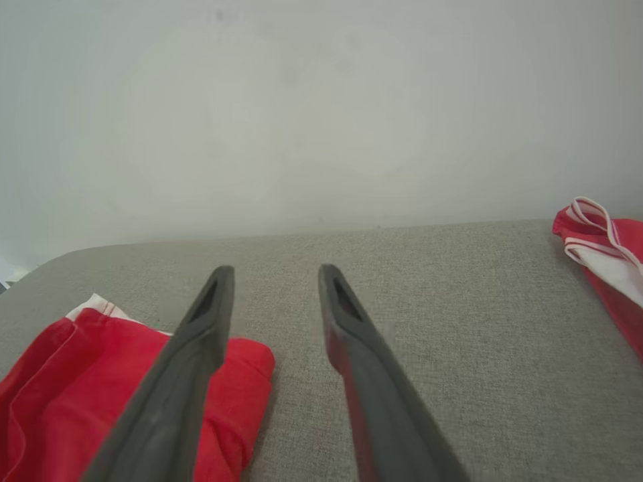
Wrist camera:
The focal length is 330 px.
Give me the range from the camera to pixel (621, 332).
Its depth is about 16.6 cm.
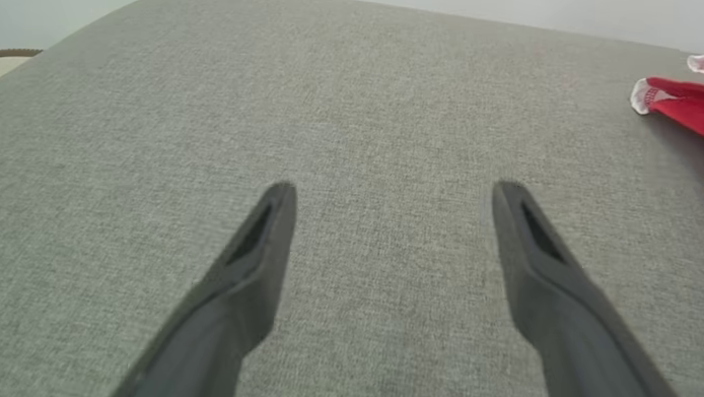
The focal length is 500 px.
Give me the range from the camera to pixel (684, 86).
Its depth is about 25.0 cm.
